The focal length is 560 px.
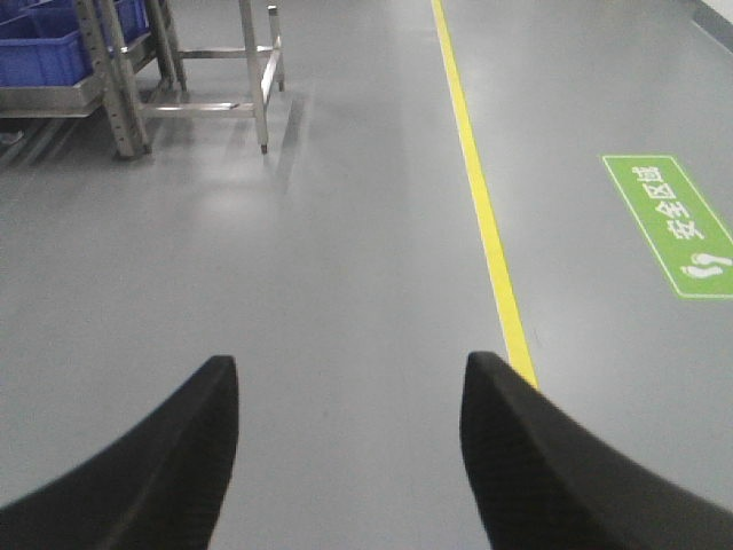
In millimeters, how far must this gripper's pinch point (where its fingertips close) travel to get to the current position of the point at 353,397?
1260

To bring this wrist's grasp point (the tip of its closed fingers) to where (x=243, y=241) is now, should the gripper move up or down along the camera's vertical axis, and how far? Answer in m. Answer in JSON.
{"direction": "up", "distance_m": 0.060}

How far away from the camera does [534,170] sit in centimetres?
208.4

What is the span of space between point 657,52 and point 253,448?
284.8 cm

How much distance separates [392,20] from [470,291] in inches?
89.79

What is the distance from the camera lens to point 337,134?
7.594ft

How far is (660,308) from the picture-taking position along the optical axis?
1.548m

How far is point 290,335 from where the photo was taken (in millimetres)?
1492

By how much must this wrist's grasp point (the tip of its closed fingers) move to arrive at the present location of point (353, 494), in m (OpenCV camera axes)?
(0.001, 0.466, 1.038)

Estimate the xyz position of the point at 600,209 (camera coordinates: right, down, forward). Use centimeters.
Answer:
(82.6, -13.8, 189.5)

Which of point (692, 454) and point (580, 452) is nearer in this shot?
point (580, 452)

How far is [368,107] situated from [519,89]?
2.343ft

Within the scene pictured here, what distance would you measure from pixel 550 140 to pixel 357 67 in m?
1.072

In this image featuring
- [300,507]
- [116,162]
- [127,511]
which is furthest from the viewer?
[116,162]

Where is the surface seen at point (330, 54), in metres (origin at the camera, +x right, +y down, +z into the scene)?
(-0.116, -1.025, 2.964)

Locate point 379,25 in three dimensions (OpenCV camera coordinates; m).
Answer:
(0.156, -1.297, 3.276)

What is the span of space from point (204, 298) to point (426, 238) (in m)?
0.700

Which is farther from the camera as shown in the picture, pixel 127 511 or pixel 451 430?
pixel 451 430

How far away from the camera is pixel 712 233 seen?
1792 millimetres

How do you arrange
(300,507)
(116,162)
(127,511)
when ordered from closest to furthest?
(127,511) → (300,507) → (116,162)

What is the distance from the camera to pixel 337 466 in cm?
120.4

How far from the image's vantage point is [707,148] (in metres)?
2.189

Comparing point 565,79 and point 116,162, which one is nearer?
point 116,162

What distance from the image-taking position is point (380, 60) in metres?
2.898

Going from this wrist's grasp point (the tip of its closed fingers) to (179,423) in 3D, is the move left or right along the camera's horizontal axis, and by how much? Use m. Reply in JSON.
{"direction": "left", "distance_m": 0.027}

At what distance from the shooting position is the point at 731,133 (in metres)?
2.276

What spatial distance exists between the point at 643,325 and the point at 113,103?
1.860m
